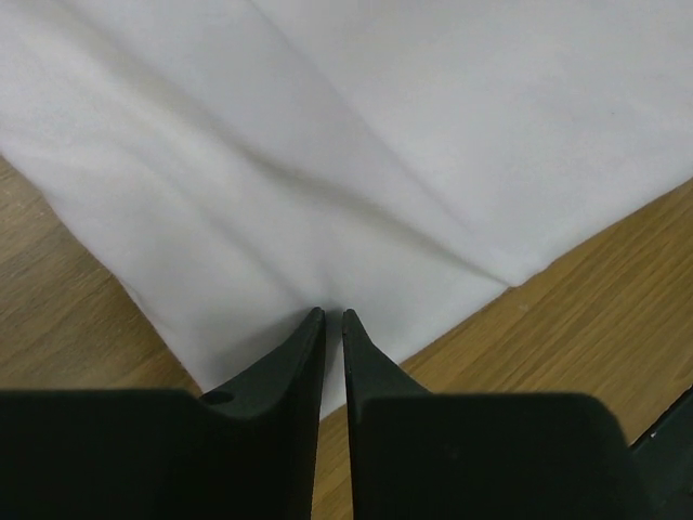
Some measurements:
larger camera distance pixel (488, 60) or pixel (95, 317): pixel (488, 60)
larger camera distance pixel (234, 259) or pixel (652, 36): pixel (652, 36)
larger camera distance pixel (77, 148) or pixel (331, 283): pixel (331, 283)
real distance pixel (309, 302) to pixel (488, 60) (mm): 113
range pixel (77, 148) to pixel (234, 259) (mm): 53
